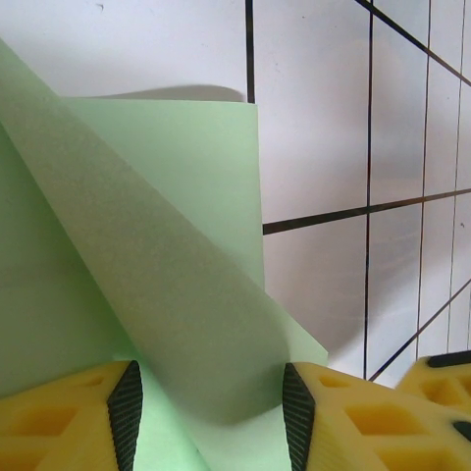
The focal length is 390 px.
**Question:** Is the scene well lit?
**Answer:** Yes, it is bright, with soft shadows around the paper and a glossy sheen on the tiles.

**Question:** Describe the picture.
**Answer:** Yellow gripper fingers with black ridged pads are at a folded or overlapping piece of pale green paper on a white tiled surface with dark grid lines.

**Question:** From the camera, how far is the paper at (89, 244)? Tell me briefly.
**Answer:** Roughly 8.0 centimeters.

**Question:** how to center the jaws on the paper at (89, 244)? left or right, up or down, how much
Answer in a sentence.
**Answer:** It needs 2.5 centimeters to the left and 3.5 centimeters up.

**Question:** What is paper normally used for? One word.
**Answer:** Writing

